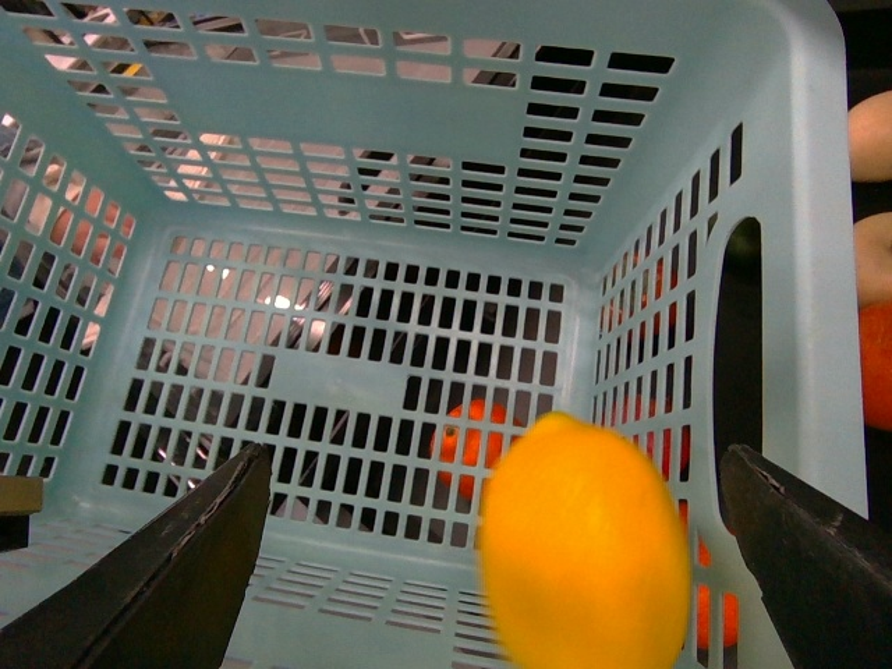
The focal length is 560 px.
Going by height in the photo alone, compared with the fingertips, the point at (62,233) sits higher.
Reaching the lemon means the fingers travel 30 mm right, 75 mm down and 26 mm forward.
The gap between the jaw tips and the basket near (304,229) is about 322 mm.
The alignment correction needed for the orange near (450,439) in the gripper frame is 6 mm left and 162 mm down.
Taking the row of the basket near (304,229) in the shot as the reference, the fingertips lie below it.
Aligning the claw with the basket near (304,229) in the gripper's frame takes 108 mm left and 56 mm down.
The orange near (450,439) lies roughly 258 mm from the fingertips.
